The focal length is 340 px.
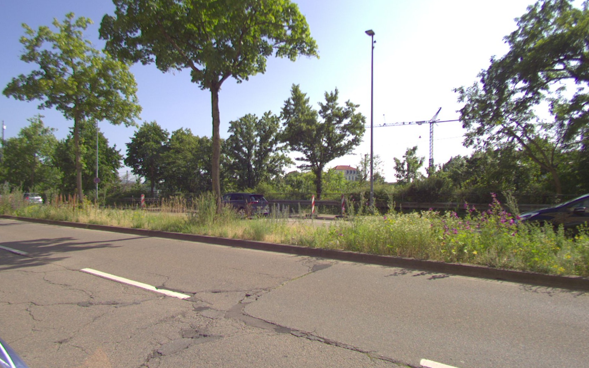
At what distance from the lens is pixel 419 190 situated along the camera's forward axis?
1948cm

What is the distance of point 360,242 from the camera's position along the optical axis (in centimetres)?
722

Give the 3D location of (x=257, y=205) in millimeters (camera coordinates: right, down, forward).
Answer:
(-1973, 1108, 18050)

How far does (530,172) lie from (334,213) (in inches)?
455

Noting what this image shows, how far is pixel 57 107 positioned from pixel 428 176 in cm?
2457

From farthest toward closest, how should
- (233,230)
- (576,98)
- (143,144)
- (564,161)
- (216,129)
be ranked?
1. (143,144)
2. (564,161)
3. (576,98)
4. (216,129)
5. (233,230)

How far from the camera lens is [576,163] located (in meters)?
18.1

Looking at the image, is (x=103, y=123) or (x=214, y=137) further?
(x=103, y=123)

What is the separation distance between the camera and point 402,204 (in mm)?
20008

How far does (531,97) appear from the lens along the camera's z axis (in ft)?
60.9

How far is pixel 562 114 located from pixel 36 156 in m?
64.1

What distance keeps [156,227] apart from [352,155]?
1612cm

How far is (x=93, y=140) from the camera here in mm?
42191

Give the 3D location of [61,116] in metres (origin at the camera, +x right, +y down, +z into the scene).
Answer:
(-11.07, -3.10, 15.88)

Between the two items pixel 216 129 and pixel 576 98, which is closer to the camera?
pixel 216 129

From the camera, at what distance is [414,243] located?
6.45 meters

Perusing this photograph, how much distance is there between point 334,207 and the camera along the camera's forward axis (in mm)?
21794

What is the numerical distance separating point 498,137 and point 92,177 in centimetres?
4153

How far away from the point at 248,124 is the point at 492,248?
84.2 ft

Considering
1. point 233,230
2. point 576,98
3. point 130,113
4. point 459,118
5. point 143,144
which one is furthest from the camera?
point 143,144

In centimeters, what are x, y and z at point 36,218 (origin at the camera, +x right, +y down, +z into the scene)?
(-1215, 158, 1563)

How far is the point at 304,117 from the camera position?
23835mm
